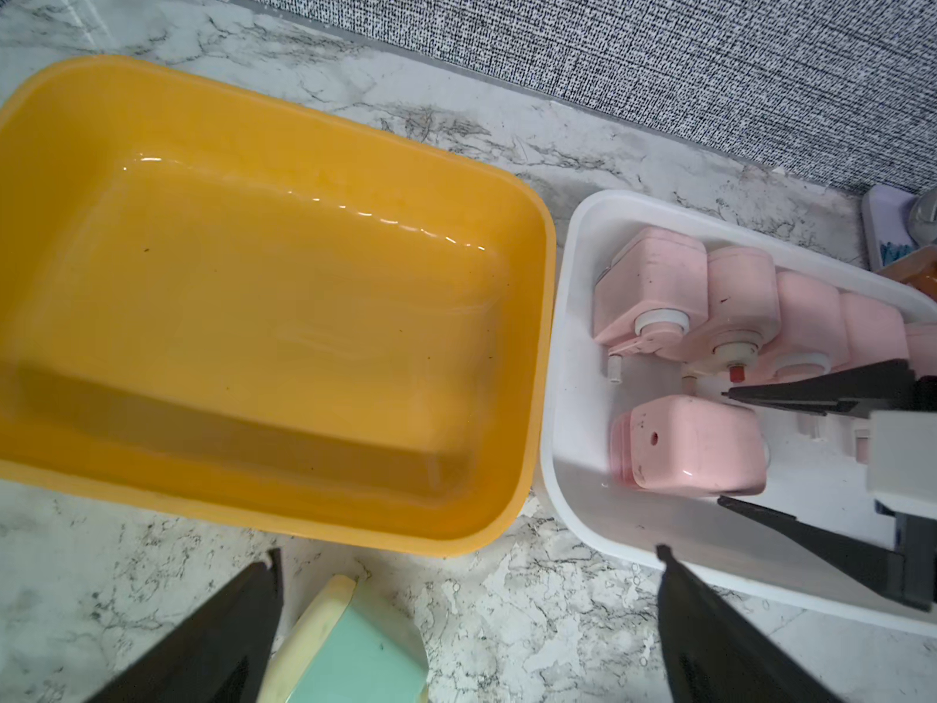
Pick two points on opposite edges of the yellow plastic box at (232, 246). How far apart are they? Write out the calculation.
Actual span ≈ 25.2 cm
Endpoints: (178, 512), (263, 96)
Span in the image = sqrt((263 - 178)^2 + (512 - 96)^2) = 425 px
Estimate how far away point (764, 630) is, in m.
0.290
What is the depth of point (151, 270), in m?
0.284
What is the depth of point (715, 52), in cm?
40.6
